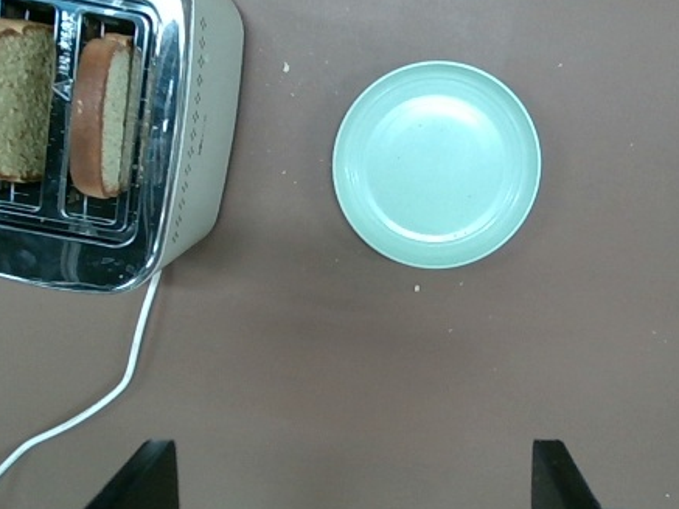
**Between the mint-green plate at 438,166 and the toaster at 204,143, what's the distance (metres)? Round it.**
approx. 0.23 m

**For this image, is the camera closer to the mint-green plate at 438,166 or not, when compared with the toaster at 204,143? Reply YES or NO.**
NO

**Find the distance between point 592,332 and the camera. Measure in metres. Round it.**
approx. 0.62 m

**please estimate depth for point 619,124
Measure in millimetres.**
approx. 569 mm

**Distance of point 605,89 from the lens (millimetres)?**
approx. 562 mm

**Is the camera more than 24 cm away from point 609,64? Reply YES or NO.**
YES

